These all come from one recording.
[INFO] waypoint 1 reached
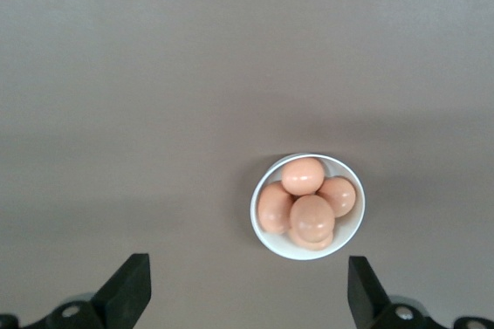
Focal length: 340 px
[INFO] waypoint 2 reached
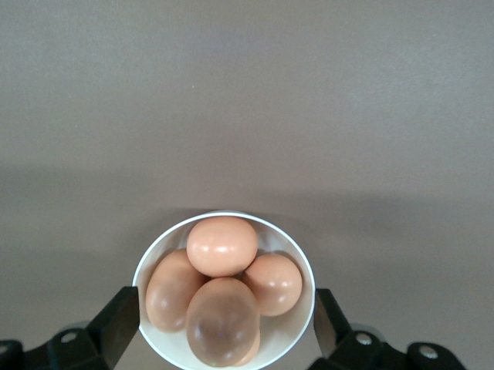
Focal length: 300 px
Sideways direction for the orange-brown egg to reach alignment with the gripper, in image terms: left.
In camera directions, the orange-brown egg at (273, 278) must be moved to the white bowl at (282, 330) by 0.7 cm right, 3.9 cm down and 0.8 cm forward.
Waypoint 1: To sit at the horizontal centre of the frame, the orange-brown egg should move left.
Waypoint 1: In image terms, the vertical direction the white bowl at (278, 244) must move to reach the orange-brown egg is up.
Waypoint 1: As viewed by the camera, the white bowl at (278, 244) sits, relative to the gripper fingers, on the right.
